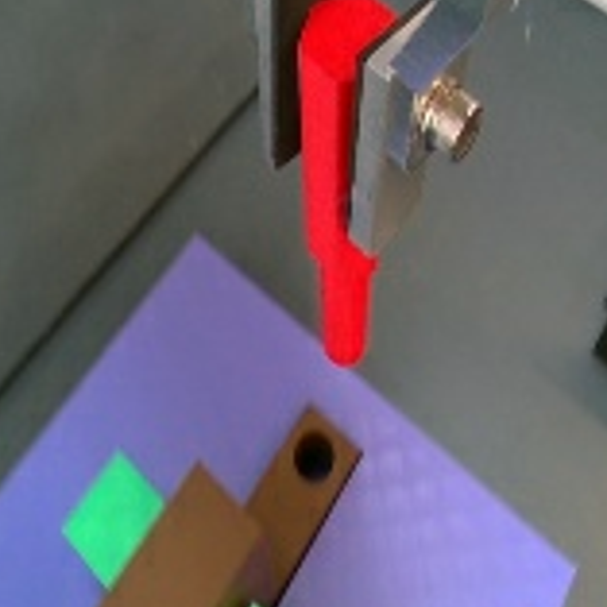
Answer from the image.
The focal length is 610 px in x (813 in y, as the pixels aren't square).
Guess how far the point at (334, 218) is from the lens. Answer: 152 mm
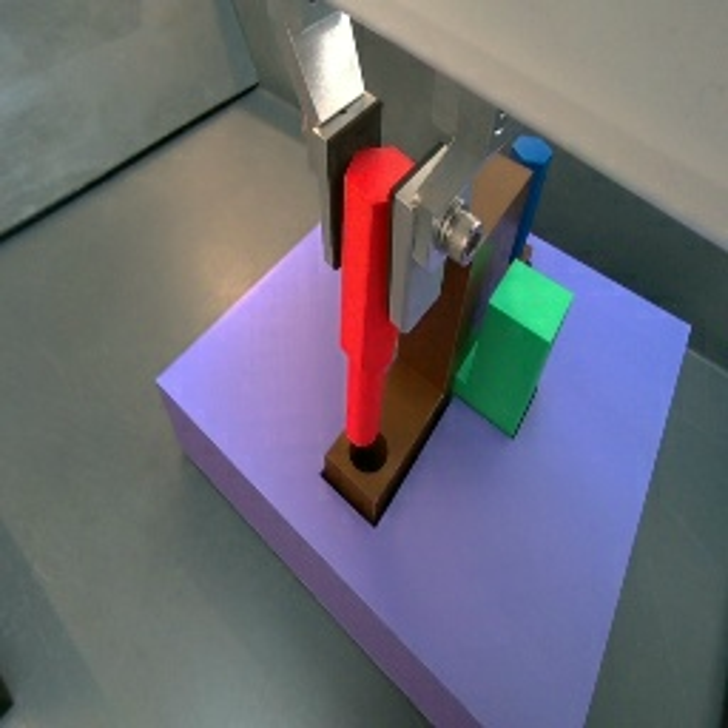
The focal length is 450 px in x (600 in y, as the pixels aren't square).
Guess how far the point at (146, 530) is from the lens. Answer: 255 mm
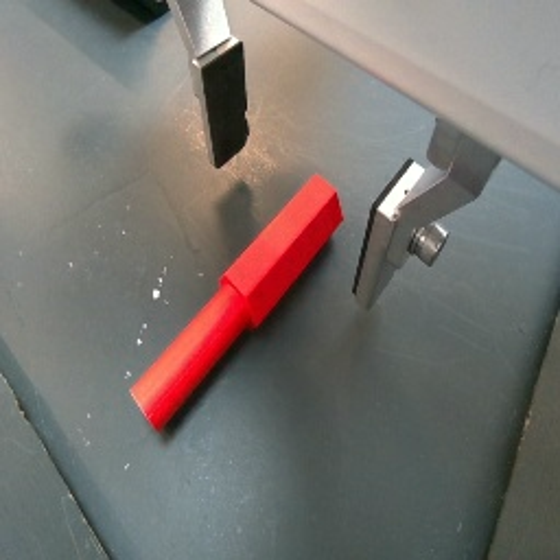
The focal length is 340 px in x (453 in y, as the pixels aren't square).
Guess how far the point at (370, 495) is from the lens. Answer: 116 mm
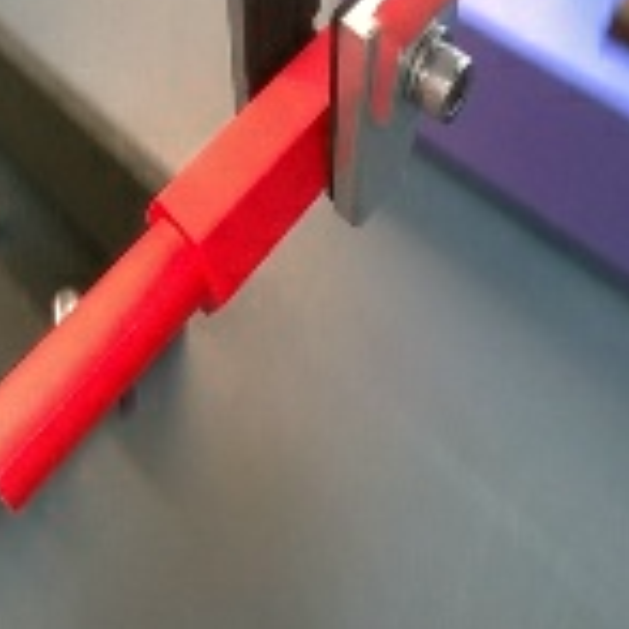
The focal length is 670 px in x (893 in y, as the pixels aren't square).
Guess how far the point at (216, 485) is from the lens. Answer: 203 mm
